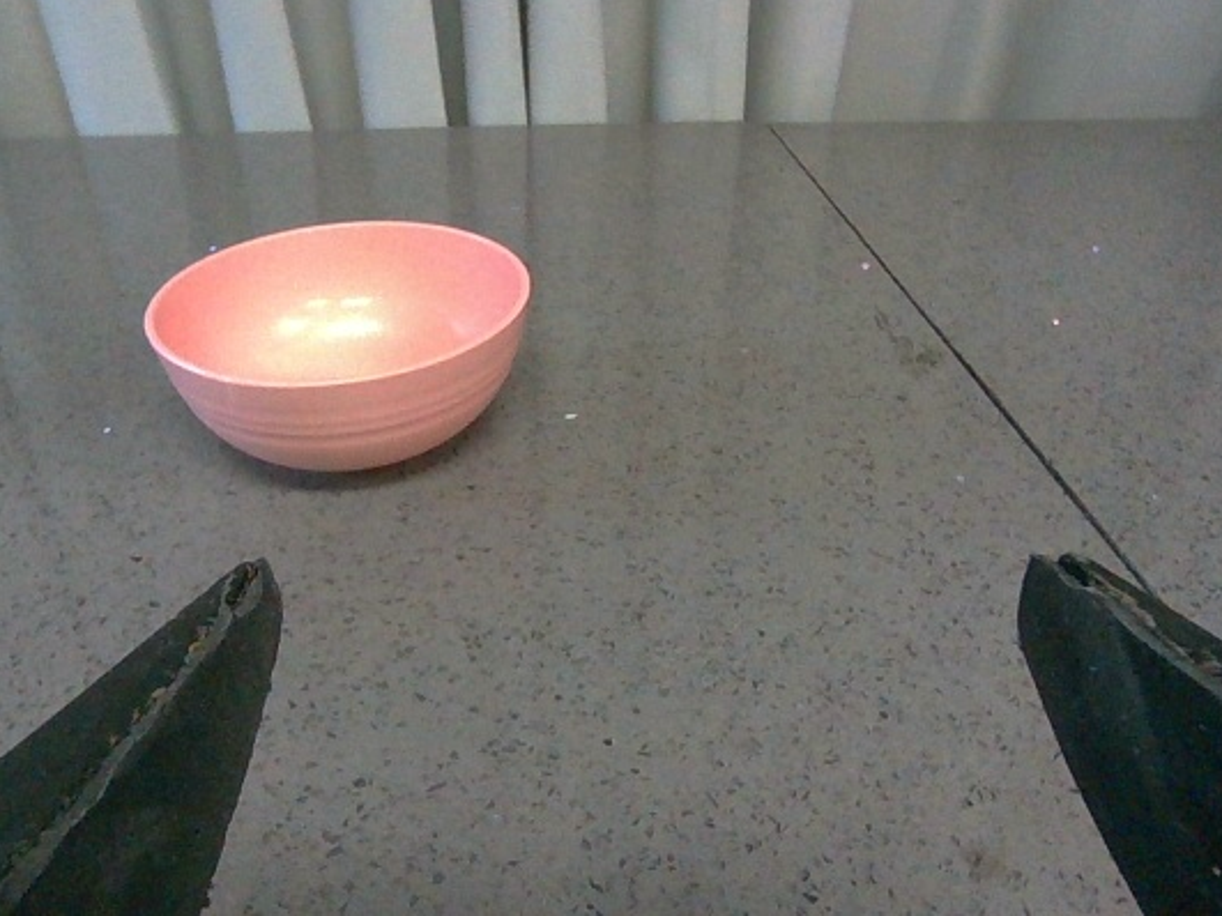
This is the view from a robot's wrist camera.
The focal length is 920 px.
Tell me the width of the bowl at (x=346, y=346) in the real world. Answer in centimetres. 11.5
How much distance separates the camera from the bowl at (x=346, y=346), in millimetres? 393
